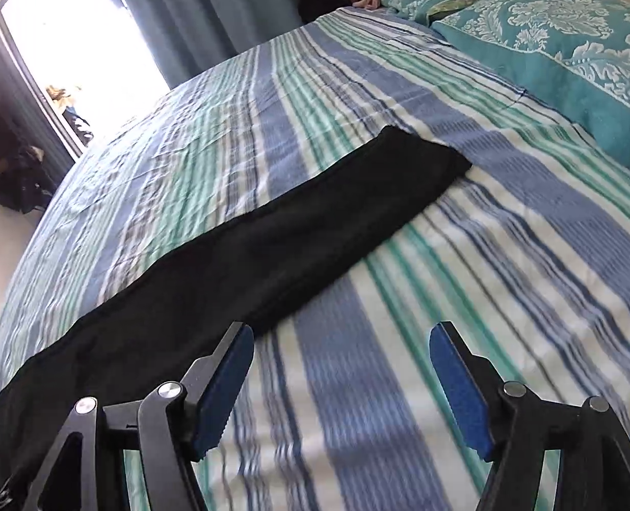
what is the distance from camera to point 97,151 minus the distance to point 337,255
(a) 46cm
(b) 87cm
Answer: (b)
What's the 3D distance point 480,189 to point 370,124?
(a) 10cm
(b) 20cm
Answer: (b)
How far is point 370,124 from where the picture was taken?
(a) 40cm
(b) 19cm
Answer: (a)
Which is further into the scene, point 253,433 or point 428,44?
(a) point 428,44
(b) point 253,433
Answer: (a)
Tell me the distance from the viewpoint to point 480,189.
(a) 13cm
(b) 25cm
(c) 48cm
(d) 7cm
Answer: (b)
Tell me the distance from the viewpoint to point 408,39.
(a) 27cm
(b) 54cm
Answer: (b)
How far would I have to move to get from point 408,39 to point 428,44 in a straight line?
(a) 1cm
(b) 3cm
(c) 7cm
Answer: (c)
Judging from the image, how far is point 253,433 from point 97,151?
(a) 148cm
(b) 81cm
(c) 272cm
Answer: (a)
